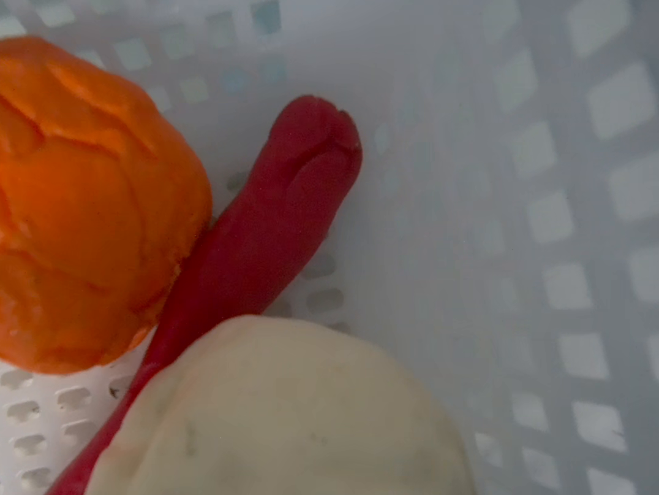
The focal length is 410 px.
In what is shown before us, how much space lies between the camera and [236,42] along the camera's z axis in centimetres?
10.5

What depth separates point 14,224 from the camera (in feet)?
0.223

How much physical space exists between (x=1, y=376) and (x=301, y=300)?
9.7 centimetres

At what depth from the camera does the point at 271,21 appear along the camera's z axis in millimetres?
103

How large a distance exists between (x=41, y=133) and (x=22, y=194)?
1.1cm

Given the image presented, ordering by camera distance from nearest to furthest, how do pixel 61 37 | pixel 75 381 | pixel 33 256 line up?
pixel 33 256
pixel 61 37
pixel 75 381

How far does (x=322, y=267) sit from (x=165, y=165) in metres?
0.056

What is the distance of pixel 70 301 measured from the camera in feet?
0.238

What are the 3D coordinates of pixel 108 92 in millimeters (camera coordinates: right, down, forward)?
(-42, -27, 79)

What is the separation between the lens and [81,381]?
118 mm

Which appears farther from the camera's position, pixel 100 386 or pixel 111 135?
pixel 100 386

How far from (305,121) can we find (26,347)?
7.3 centimetres

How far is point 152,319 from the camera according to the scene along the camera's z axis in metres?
0.091

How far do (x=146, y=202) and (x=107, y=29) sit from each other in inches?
1.50

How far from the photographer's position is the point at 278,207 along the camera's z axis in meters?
0.097

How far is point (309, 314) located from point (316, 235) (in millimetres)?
30

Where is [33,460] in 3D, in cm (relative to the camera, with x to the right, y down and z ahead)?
(-9.3, 6.2, 11.3)

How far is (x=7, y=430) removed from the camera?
4.47 inches

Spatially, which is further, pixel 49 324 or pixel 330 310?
pixel 330 310

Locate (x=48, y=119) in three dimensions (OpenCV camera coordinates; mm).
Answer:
(-50, -21, 73)

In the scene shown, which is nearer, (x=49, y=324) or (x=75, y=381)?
(x=49, y=324)

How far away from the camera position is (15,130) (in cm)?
7.1

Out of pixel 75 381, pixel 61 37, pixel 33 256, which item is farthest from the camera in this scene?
pixel 75 381
